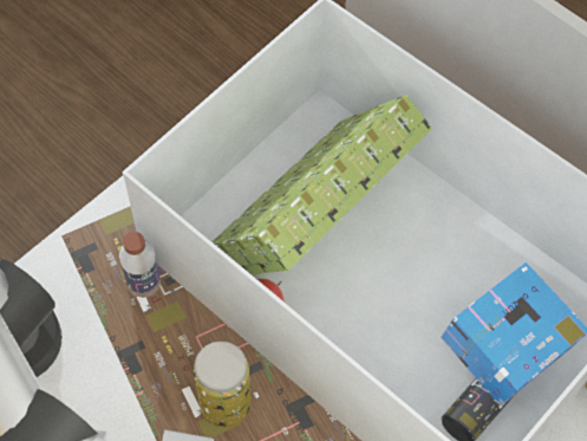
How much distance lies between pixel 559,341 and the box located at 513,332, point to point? Approximately 0.06 m
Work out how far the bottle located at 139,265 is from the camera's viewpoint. Approximately 1.47 m
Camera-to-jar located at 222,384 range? Approximately 1.33 m
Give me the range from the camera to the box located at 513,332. Approximately 1.38 m
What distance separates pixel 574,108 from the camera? Approximately 1.61 m
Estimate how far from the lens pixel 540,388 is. Approximately 1.49 m
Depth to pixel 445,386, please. Approximately 1.49 m
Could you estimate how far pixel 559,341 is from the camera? Approximately 1.38 m
